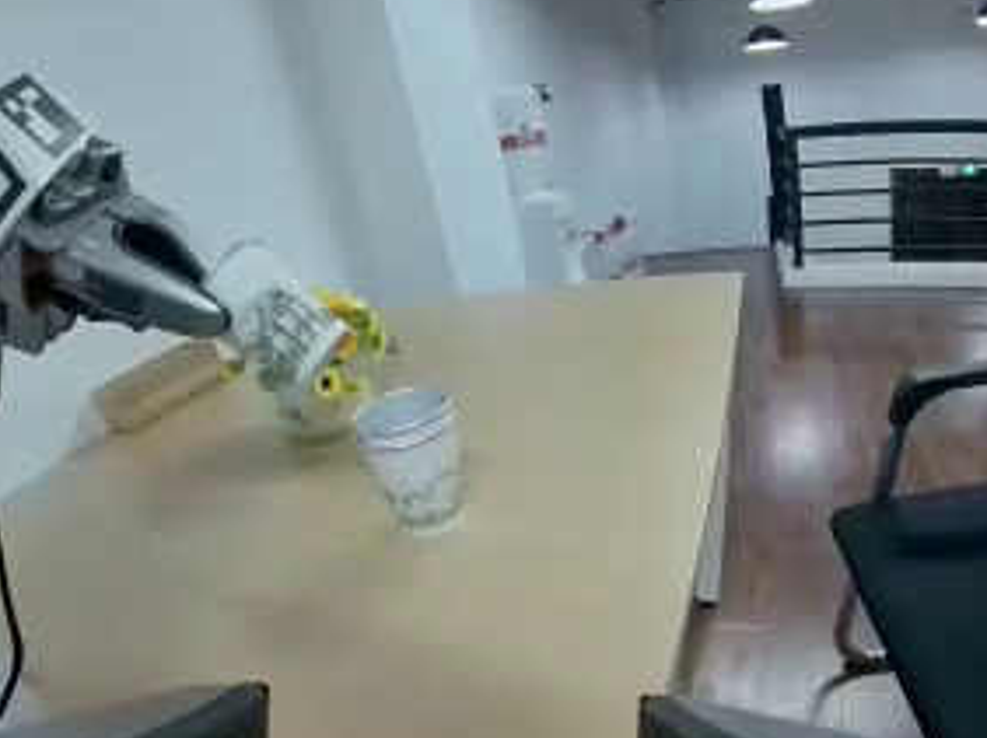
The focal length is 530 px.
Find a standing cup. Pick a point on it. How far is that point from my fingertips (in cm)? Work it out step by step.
Where the fingertips would meet: pixel (414, 689), depth ~ 10.7 cm
Standing cup: pixel (414, 452), depth ~ 37.0 cm
Ahead = object depth - fingertip depth = 37.0 - 10.7 = 26.3 cm
Right of the fingertips ~ -1.6 cm
Down from the fingertips ~ -4.5 cm
Straight-line distance = sqrt(ahead**2 + right**2 + down**2) = sqrt(26.3**2 + (-1.6)**2 + (-4.5)**2) = 26.7 cm
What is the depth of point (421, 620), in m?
0.328
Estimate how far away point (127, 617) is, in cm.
39.6
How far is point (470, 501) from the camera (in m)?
0.429
